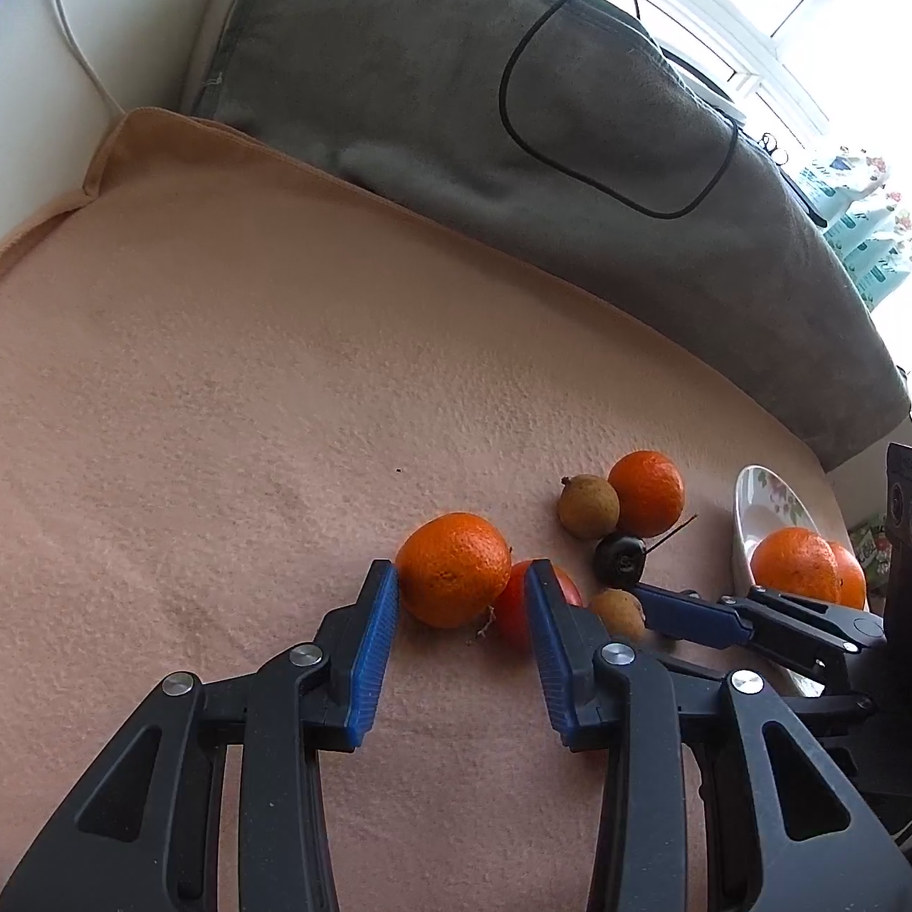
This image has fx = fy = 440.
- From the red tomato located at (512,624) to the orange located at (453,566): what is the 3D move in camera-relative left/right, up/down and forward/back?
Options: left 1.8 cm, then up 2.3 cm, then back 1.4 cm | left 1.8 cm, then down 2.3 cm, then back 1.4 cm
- left 1.8 cm, then up 2.3 cm, then back 1.4 cm
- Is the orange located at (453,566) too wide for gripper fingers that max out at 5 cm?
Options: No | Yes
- No
